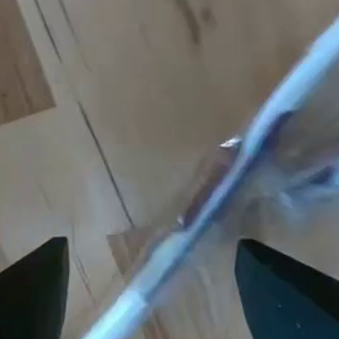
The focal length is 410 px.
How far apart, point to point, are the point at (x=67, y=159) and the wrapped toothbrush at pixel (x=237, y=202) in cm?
5.2 cm
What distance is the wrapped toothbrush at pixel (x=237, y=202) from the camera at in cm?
12.5 cm
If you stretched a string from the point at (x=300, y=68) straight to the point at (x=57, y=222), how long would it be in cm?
8.1 cm
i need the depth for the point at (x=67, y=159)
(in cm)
11.6 cm
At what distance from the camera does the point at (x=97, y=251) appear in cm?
12.7 cm
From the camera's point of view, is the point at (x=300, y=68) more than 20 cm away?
no
